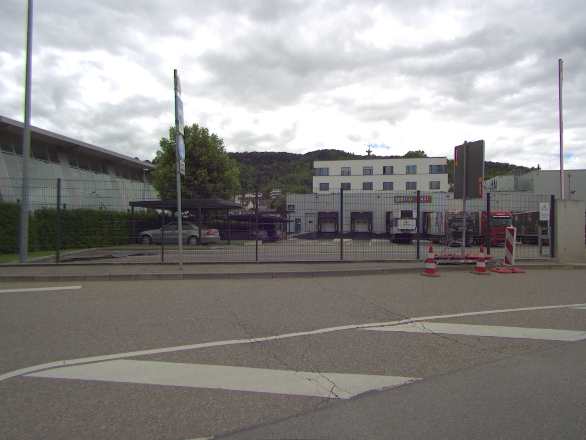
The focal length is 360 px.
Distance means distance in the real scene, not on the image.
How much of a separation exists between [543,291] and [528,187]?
55668 millimetres

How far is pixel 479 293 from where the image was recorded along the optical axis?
7037 millimetres

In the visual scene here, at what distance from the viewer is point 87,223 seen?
17.6m

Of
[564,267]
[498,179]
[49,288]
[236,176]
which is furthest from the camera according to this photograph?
[498,179]

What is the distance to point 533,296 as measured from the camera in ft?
23.0

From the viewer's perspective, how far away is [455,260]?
1065 centimetres

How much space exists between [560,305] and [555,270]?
4.73 metres

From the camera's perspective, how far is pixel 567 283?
8378 millimetres

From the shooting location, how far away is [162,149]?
96.5 ft

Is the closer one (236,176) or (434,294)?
(434,294)

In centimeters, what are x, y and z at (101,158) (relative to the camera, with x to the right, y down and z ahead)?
(-2316, -707, 4383)

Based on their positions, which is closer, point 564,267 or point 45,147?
point 564,267

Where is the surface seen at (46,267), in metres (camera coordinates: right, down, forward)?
(-5.60, 1.04, 8.22)

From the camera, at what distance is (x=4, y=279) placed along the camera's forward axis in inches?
287

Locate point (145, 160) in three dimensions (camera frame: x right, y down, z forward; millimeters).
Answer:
(-20172, -7767, 49500)

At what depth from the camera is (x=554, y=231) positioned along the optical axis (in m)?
12.2

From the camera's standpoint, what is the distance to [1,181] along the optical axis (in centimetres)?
2967

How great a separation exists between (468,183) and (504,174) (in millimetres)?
53344

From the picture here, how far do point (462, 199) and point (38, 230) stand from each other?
16.4 metres

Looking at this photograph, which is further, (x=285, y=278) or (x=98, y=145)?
(x=98, y=145)

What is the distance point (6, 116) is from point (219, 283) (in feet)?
107

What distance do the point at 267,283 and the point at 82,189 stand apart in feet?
127

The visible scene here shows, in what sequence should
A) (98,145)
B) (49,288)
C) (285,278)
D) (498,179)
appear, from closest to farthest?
(49,288), (285,278), (98,145), (498,179)
